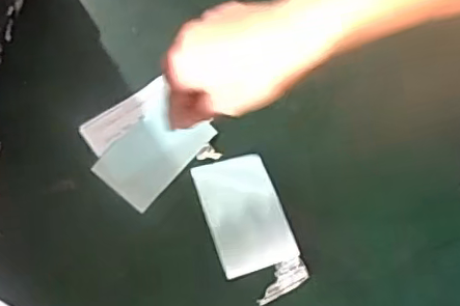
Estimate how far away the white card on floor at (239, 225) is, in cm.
51.6
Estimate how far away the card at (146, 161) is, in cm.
54.4
